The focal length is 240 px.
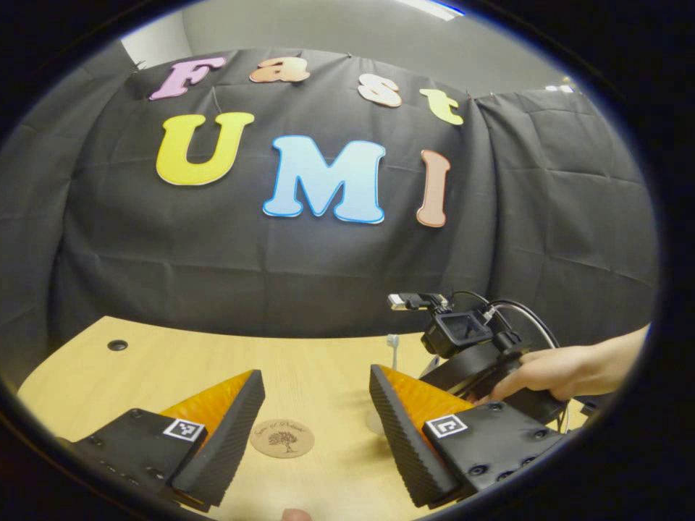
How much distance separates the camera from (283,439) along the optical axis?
9.65 inches

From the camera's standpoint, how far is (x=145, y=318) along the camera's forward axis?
1.797ft

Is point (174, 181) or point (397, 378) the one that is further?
point (174, 181)

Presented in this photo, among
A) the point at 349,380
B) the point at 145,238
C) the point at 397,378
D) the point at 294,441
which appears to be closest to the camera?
the point at 397,378

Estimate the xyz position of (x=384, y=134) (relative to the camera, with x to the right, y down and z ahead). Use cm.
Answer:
(16.8, -56.6, 79.3)

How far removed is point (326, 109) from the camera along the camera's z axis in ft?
2.363

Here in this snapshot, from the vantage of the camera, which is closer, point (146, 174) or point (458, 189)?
point (146, 174)

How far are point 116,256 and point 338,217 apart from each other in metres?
0.811

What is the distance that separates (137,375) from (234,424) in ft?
1.530

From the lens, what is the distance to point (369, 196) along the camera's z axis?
2.568 ft

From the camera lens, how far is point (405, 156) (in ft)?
2.682

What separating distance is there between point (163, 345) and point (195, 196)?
52.2 centimetres

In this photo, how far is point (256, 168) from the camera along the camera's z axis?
0.656 metres

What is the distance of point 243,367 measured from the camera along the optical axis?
43.7 cm

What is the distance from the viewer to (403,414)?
8.1 cm

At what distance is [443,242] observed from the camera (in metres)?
0.900

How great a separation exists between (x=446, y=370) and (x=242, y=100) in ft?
3.369

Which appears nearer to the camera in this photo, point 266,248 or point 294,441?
point 294,441

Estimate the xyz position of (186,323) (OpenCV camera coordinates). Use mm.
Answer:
(-525, 237, 604)

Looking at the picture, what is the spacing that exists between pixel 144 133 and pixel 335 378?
1.130 m

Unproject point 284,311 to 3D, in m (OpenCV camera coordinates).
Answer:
(-0.203, 0.190, 0.715)

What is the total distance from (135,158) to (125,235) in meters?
0.336

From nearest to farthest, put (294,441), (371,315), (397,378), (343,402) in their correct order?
1. (397,378)
2. (294,441)
3. (343,402)
4. (371,315)
